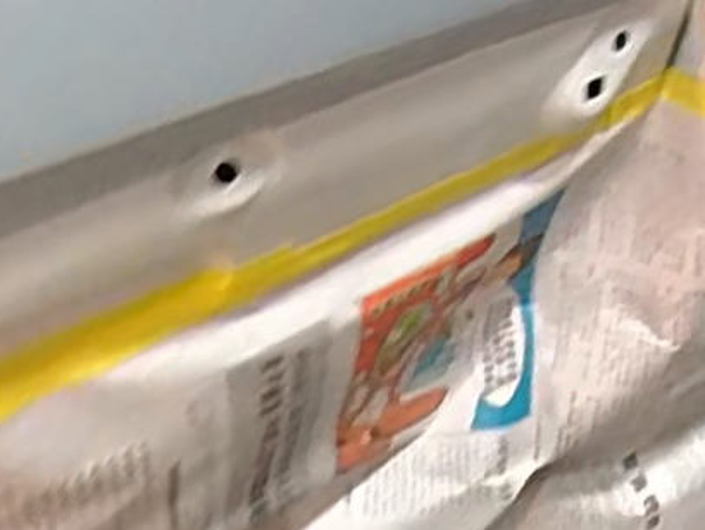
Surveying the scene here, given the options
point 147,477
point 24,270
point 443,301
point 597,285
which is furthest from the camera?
point 597,285

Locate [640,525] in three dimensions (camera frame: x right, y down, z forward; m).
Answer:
(0.146, 0.132, 0.593)

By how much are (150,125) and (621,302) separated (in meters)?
0.268

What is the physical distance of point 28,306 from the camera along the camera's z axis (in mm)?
326

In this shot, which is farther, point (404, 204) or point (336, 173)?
point (404, 204)

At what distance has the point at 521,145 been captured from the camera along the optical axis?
1.359 ft

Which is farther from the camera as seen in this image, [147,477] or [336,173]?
[147,477]

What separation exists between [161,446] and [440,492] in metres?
0.164

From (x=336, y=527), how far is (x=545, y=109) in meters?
0.219

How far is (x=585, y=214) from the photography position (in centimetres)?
48.7

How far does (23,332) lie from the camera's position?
1.093 ft

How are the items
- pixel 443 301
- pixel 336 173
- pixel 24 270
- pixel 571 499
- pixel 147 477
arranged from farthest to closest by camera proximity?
1. pixel 571 499
2. pixel 443 301
3. pixel 147 477
4. pixel 336 173
5. pixel 24 270

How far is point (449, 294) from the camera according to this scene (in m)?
0.446

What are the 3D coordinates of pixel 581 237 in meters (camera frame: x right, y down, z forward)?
(0.097, -0.011, 0.491)

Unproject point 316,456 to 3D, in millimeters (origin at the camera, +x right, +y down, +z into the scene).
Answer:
(-12, 74, 479)

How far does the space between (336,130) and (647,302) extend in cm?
19.8

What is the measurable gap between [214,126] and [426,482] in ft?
0.837

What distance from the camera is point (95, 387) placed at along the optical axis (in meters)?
0.362

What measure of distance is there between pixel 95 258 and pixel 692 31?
0.793 ft

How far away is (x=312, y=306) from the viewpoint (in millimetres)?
397

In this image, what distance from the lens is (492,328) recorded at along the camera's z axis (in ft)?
1.672

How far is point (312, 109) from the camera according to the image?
0.332 metres

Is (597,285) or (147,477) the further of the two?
(597,285)
